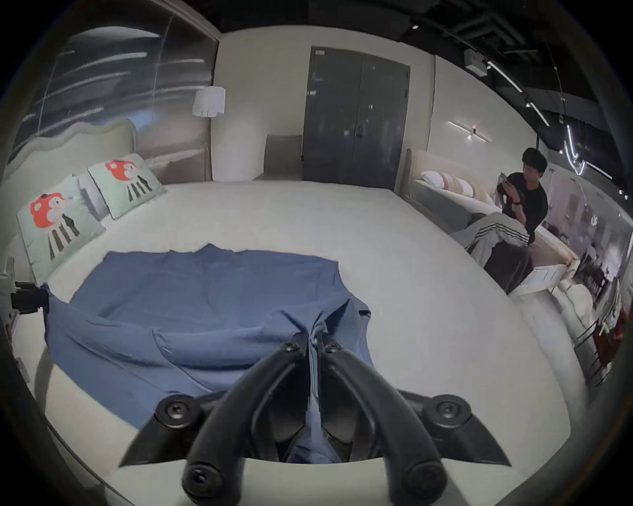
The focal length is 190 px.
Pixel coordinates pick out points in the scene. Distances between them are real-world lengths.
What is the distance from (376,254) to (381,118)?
2665 mm

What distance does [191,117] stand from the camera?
154.4 cm

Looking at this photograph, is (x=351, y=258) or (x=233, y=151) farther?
(x=233, y=151)

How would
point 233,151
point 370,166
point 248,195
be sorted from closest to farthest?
1. point 248,195
2. point 233,151
3. point 370,166

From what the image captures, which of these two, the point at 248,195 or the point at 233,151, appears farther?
the point at 233,151

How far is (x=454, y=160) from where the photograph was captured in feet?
7.601

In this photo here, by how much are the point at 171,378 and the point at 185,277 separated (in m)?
0.211

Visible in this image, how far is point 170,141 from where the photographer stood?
135.0cm

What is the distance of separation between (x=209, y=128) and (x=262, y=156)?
0.950 m

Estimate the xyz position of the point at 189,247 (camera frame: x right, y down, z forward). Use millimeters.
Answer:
(-313, -15, 394)

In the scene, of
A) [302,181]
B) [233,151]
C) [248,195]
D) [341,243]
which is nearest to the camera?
[341,243]

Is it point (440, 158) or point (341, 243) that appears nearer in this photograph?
point (341, 243)

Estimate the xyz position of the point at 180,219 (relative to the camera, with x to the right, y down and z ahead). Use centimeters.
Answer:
(-47.0, -12.0, 53.2)

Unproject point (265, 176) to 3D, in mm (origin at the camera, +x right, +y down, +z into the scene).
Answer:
(-478, -732, 1633)

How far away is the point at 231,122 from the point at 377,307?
9.359 ft

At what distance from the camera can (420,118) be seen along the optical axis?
6.685 ft

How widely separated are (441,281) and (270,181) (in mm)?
1028

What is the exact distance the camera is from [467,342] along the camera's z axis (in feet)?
0.742

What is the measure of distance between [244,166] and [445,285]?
8.849ft

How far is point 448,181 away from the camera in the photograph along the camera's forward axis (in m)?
2.015

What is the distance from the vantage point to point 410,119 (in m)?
2.071

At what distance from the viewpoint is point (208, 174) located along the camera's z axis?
2.205 m

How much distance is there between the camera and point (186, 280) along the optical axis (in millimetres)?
297
